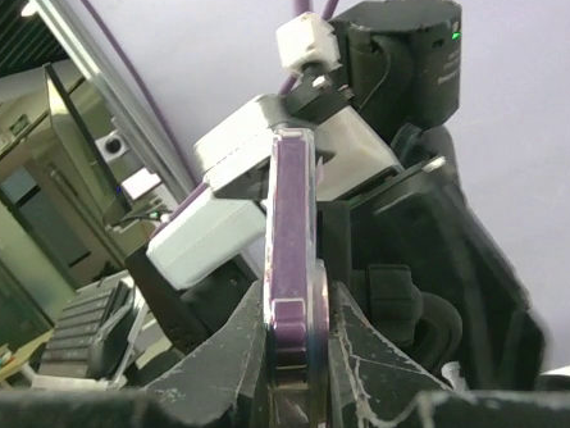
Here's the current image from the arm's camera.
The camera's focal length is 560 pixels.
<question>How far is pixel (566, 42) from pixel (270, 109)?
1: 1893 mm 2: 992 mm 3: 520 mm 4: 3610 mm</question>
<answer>3</answer>
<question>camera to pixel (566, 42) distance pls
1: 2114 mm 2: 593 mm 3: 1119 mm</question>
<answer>2</answer>
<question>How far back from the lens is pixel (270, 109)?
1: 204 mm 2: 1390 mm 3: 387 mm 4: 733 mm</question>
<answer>1</answer>
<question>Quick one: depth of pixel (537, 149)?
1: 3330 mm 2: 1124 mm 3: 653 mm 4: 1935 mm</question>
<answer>3</answer>
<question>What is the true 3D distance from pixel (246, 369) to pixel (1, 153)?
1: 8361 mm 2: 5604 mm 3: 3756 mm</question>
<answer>2</answer>
